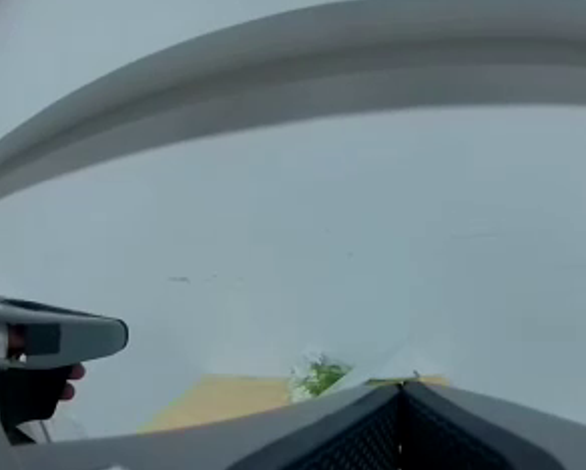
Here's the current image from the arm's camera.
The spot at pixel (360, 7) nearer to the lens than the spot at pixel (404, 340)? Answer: yep
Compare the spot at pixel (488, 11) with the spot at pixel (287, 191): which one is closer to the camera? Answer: the spot at pixel (488, 11)
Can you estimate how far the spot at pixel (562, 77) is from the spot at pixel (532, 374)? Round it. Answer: 27 inches
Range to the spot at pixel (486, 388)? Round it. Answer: 21 inches
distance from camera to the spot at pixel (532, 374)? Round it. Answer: 19 inches
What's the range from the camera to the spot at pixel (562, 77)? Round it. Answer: 17 inches
